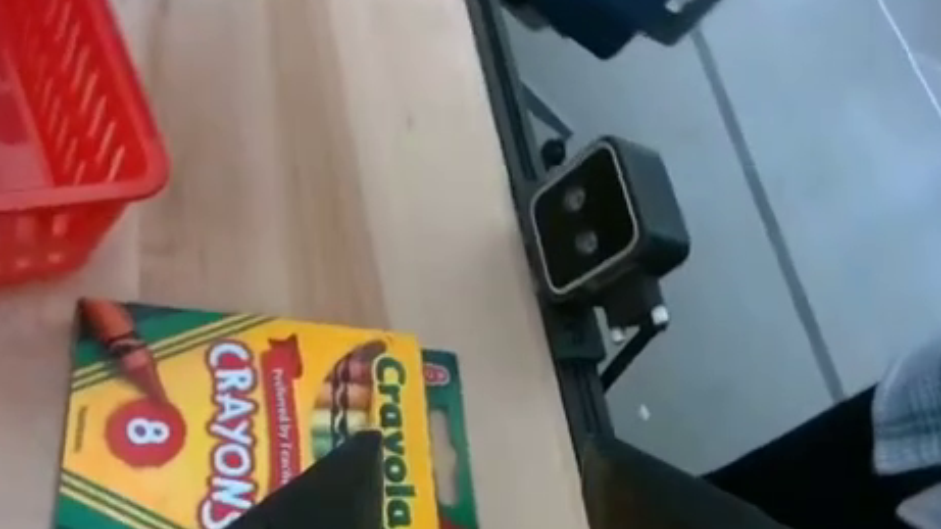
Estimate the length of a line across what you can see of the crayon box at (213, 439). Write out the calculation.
Physical size ≈ 9.6 cm
Opposite edges: (63, 445), (428, 432)
Size in the image = √((428 − 63)² + (445 − 432)²) = 365 px
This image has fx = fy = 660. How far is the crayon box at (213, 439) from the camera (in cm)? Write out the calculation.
Distance from the camera = focal length × physical size ÷ size in the image = 660 × 9.6 ÷ 365 = 17.4 cm
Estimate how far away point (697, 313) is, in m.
1.11
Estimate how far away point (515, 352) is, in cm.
23.4
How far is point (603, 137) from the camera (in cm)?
21.9
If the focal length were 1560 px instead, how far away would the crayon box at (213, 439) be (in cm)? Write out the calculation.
Distance from the camera = focal length × physical size ÷ size in the image = 1560 × 9.6 ÷ 365 = 41.0 cm
